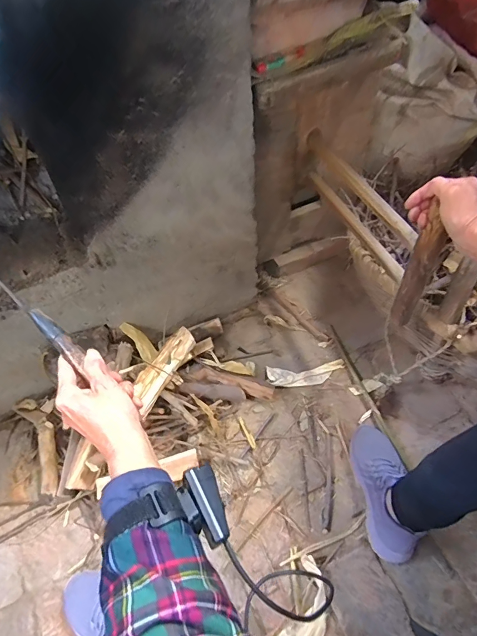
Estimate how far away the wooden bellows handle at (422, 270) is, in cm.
61.5
